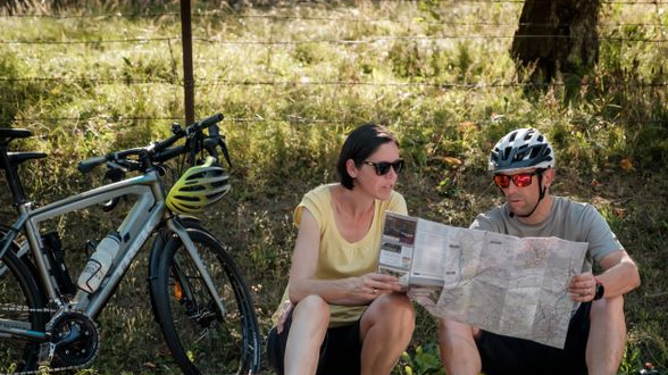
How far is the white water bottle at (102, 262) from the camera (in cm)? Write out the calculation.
Endpoints: (116, 232), (83, 291)
Physical size ≈ 35.4 cm
Size in the image = √((116 - 83)² + (291 - 232)²) = 68 px
Focal length ≈ 1140 px
Depth = focal length × physical size / size in the image = 1140 × 35.4 / 68 = 593.5 cm
